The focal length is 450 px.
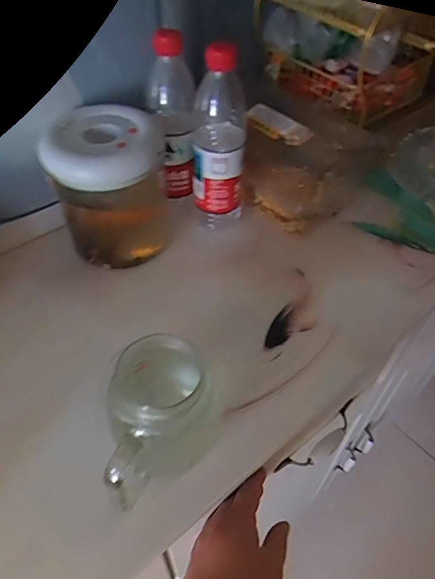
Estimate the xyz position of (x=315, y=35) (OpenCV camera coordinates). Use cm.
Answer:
(13.2, -34.2, 60.6)

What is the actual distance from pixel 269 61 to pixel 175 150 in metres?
0.224

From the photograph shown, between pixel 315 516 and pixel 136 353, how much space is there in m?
1.022

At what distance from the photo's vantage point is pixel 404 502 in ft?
3.702

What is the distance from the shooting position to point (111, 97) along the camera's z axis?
55.4 cm

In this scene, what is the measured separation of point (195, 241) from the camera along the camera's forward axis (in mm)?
656

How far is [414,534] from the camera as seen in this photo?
3.629 feet

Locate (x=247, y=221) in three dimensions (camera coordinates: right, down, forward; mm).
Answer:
(42, -96, 633)

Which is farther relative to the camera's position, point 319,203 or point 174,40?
point 319,203

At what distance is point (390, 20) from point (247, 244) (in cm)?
34.7

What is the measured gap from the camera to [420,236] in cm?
61.0

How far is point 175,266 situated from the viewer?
2.207ft

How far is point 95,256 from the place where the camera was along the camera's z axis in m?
0.564

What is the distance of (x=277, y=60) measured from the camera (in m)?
0.639

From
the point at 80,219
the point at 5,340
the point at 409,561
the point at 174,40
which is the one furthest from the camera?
the point at 409,561

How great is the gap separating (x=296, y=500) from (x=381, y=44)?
1036 millimetres

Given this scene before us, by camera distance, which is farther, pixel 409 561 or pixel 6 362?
pixel 409 561

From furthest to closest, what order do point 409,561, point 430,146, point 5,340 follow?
point 409,561
point 430,146
point 5,340

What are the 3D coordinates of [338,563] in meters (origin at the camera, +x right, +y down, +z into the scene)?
(0.299, 0.678, 1.114)

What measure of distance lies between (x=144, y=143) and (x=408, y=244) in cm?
37.2

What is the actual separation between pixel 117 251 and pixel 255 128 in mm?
233

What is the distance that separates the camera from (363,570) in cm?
110.9

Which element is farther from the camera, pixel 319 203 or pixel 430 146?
pixel 430 146
